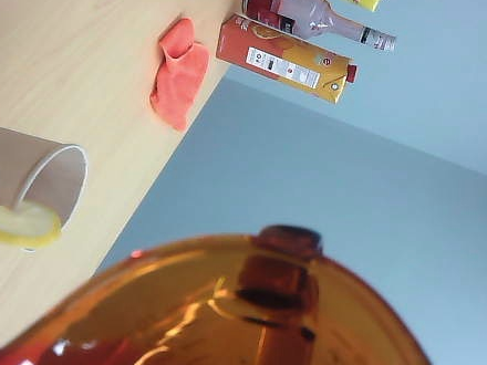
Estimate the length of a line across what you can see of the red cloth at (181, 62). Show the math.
Real size ≈ 16.2 cm
Opposite edges: (171, 126), (189, 19)
Apparent size = √((189 - 171)² + (126 - 19)²) = 109 px
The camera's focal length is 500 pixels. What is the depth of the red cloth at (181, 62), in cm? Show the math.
Distance = focal length × real size / apparent size = 500 × 16.2 / 109 = 74.3 cm
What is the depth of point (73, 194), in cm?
36.7
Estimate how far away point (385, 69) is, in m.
2.300
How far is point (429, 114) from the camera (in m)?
2.404
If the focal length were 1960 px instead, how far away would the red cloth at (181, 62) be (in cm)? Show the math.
Distance = focal length × real size / apparent size = 1960 × 16.2 / 109 = 291.3 cm
